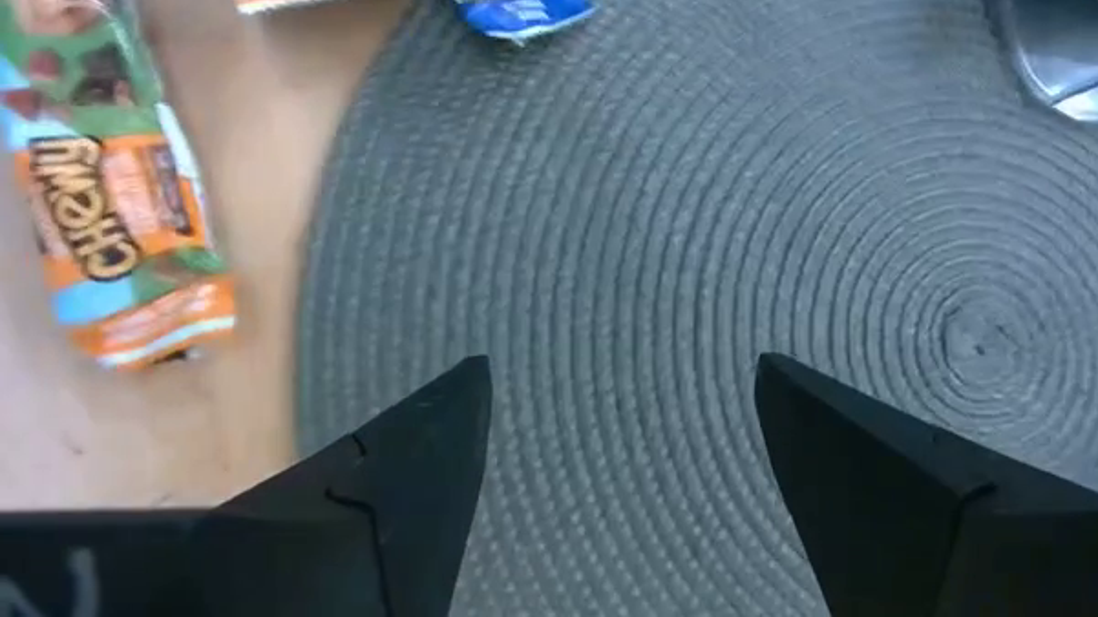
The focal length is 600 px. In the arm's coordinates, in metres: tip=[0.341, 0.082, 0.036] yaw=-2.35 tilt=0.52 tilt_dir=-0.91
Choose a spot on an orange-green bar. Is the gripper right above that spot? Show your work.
Orange-green bar: pixel (121, 216)
Going straight down, the gripper lands at: (609, 384)
Gap right in the picture: about -0.111 m
Gap up in the picture: about 0.037 m
Picture right, in the arm's axes = (cos(yaw), sin(yaw)) = (cos(-2.35), sin(-2.35)) = (-0.703, -0.711)
Picture up, in the arm's axes = (-sin(yaw), cos(yaw)) = (0.711, -0.703)
Move = gap right * picture right + gap up * picture up = -0.111 * (-0.703, -0.711) + 0.037 * (0.711, -0.703) = (0.104, 0.053) m
Goal = tip + move = (0.341, 0.082) + (0.104, 0.053) = (0.445, 0.135) m
Length of the move = sqrt(0.104^2 + 0.053^2) = 0.117 m
Lined up (within 0.02 m)? 0.117 >= 0.02, so no
